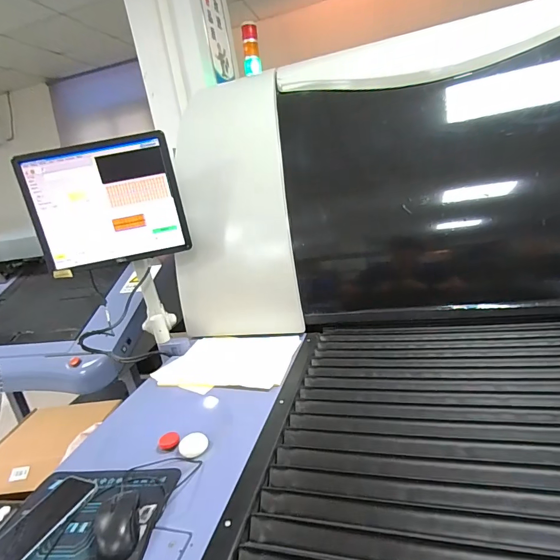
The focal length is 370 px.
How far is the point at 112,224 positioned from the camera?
0.959m

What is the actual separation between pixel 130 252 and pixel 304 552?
796 mm

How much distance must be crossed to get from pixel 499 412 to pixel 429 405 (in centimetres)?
11.7

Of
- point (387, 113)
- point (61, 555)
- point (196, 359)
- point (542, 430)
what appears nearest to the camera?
point (61, 555)

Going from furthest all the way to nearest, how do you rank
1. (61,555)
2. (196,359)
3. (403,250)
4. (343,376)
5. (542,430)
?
1. (403,250)
2. (196,359)
3. (343,376)
4. (542,430)
5. (61,555)

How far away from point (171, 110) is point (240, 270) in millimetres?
1178

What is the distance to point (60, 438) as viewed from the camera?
3.882 ft

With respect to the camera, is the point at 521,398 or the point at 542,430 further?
the point at 521,398

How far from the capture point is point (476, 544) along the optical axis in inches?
17.78

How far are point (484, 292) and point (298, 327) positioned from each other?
3.272ft

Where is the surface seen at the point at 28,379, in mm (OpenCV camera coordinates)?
(-1260, 496, 1864)

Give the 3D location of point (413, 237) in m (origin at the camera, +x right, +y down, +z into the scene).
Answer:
(0.631, -0.200, 1.763)

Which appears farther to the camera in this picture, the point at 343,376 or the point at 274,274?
the point at 274,274

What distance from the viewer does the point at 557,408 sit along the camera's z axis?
659 mm

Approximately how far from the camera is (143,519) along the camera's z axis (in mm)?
534

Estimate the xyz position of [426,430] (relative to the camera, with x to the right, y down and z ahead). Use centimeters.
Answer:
(25.4, 26.1, 64.8)

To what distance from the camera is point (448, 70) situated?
3.367 ft

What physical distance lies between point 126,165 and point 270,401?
0.671m

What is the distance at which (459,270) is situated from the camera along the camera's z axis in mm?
1668

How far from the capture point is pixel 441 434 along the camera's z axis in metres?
0.630

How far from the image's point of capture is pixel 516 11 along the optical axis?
1046 mm

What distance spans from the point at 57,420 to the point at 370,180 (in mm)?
1603

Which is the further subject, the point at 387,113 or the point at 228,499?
the point at 387,113
